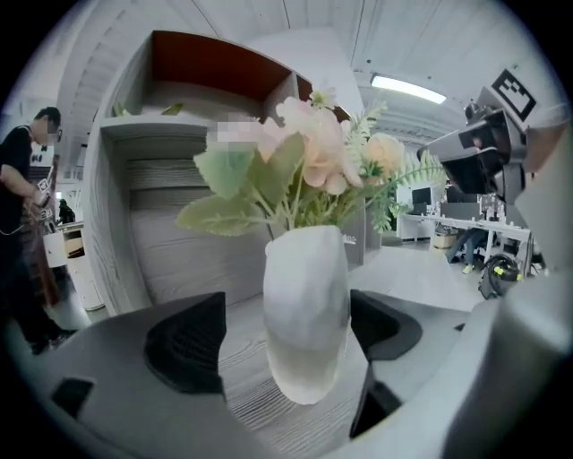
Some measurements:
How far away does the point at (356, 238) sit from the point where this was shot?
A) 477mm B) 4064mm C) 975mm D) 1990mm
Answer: A
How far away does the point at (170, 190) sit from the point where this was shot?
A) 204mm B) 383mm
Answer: A
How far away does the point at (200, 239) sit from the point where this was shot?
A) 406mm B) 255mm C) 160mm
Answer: B
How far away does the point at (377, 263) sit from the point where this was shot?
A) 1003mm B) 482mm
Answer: B
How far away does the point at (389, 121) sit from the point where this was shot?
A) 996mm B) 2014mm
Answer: B
